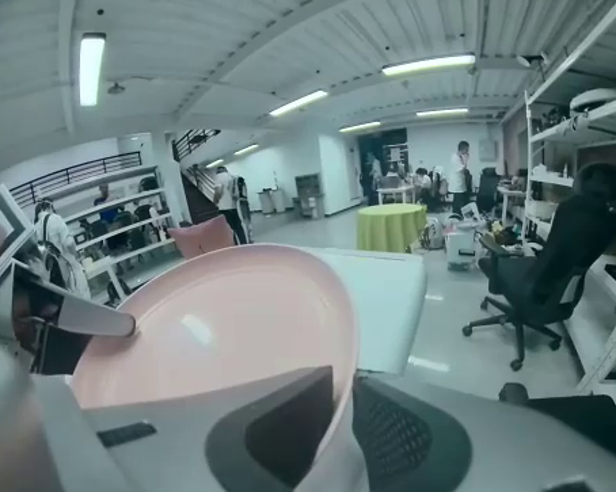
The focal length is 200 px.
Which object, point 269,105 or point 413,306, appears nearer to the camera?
point 413,306

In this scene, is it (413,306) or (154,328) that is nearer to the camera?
(154,328)

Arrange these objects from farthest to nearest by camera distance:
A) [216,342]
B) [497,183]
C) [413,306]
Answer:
[497,183] → [413,306] → [216,342]

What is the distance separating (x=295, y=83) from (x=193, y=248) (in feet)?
10.75

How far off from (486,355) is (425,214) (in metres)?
1.25

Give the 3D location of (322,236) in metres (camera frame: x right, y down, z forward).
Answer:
(0.281, -0.194, 4.098)

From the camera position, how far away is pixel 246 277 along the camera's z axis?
0.580 ft

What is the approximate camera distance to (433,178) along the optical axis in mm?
4580

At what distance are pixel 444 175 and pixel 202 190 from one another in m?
8.33

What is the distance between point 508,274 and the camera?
0.84 metres

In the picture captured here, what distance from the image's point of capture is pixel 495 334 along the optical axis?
0.97 meters

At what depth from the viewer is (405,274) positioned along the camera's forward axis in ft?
1.45

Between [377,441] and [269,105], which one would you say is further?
[269,105]

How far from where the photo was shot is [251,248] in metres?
0.18

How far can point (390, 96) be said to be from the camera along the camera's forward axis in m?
4.02

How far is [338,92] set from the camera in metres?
3.51

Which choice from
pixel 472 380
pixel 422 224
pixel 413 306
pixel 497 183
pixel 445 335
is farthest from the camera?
pixel 497 183

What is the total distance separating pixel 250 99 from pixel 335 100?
6.261 ft

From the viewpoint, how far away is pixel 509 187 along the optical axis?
271.8 cm

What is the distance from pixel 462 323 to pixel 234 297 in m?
1.64

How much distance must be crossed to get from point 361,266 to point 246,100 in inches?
177.49

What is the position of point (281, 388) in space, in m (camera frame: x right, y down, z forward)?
(-0.012, 0.056, 0.071)

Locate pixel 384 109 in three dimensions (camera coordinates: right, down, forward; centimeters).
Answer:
(191.2, -371.2, 471.8)
